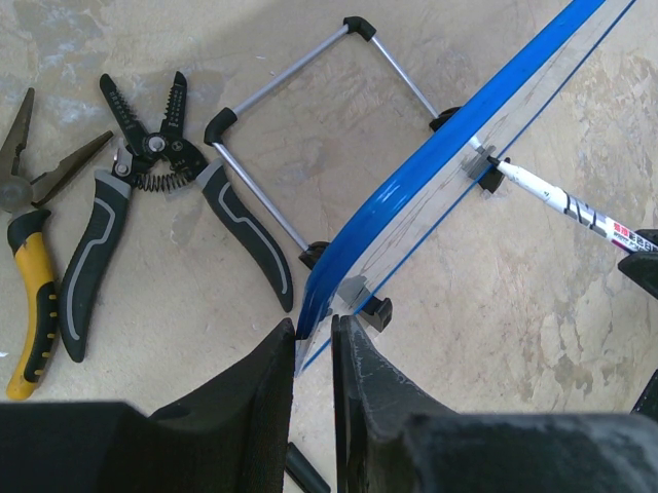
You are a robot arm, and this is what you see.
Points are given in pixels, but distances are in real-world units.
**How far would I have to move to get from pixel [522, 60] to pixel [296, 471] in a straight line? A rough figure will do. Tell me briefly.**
About 26 centimeters.

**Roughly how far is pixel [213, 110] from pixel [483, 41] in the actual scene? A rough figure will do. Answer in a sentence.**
That's roughly 24 centimeters.

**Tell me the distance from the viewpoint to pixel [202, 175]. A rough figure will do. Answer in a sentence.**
It's roughly 27 centimeters from the lens.

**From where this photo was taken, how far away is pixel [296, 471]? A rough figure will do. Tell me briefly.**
Approximately 27 centimeters.

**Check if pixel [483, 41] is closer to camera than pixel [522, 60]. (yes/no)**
no

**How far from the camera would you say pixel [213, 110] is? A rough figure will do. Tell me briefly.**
Approximately 29 centimeters.

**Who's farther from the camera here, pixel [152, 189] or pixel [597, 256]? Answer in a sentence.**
That would be pixel [597, 256].

